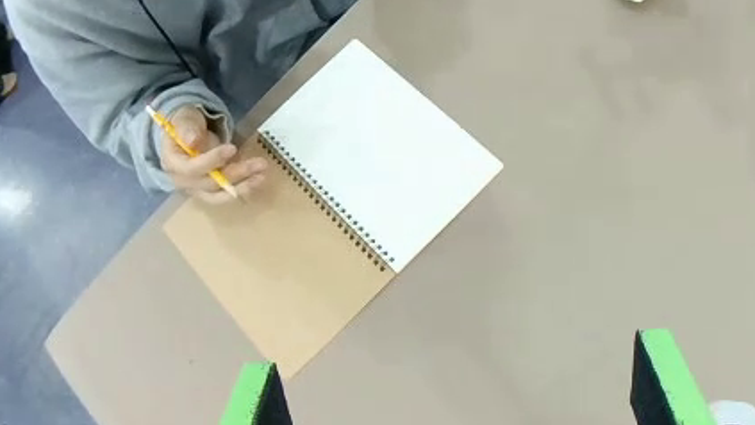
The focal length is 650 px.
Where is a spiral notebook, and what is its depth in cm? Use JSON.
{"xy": [373, 174], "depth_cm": 61.0}
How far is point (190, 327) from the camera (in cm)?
59.4
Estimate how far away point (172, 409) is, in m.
0.571
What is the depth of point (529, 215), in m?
0.573
